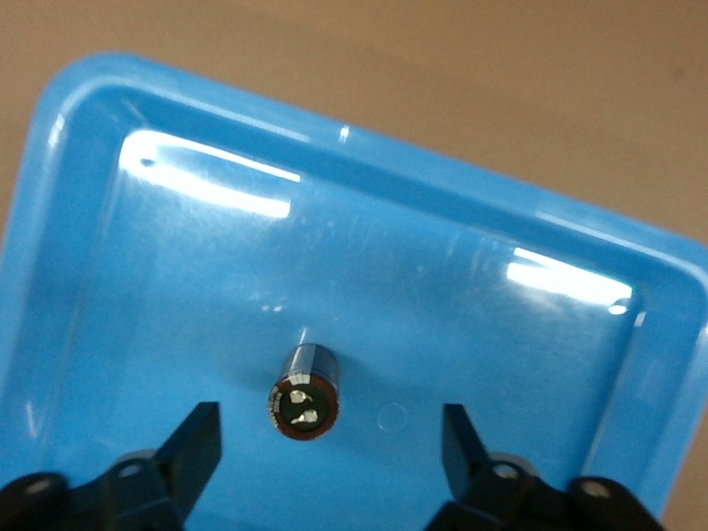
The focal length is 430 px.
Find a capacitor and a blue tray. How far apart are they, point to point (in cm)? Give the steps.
Capacitor: pixel (303, 403), depth ≈ 18.1 cm
Blue tray: pixel (202, 227), depth ≈ 21.8 cm
Gap in the image plane ≈ 9.6 cm
Depth gap = 21.8 - 18.1 = 3.7 cm
Total distance = sqrt(gap in the image plane^2 + depth gap^2) = sqrt(9.6^2 + 3.7^2) = 10.3 cm
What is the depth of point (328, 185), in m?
0.22
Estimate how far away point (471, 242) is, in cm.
22.5
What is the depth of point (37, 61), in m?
0.21
